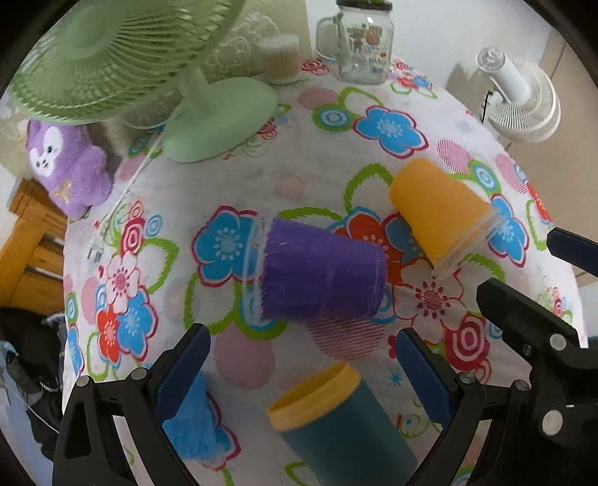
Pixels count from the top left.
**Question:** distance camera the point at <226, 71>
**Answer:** 10.5 inches.

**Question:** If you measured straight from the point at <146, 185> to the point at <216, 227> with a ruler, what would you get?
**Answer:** 5.7 inches.

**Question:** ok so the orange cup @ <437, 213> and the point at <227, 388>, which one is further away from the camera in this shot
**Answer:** The point at <227, 388>.

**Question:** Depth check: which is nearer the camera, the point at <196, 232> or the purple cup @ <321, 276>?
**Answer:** The purple cup @ <321, 276>.

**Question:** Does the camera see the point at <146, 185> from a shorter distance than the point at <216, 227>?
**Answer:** No.

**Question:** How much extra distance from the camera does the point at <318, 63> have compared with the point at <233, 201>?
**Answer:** 2.8 inches.

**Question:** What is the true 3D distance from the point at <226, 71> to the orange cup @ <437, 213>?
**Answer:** 14.7 inches.

